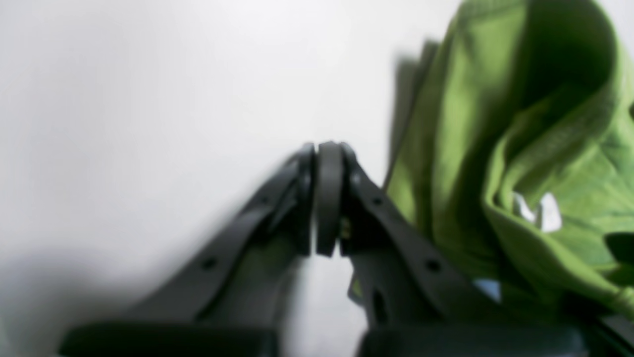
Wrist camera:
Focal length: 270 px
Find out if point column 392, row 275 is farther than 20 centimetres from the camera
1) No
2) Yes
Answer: 1)
